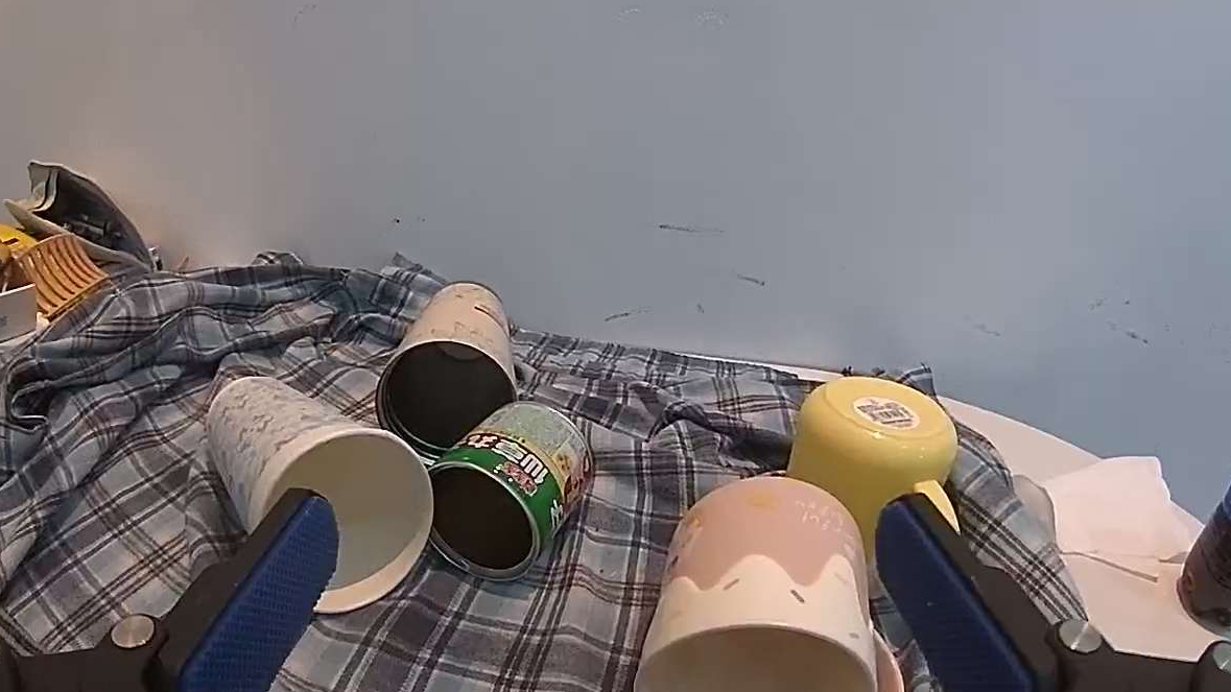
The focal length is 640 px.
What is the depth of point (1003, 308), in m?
0.527
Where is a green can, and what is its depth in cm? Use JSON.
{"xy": [511, 485], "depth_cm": 26.4}
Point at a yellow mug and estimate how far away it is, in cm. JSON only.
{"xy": [876, 454], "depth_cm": 26.3}
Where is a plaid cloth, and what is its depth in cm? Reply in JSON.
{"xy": [500, 668], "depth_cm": 23.4}
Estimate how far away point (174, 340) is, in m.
0.418
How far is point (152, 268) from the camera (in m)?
0.568
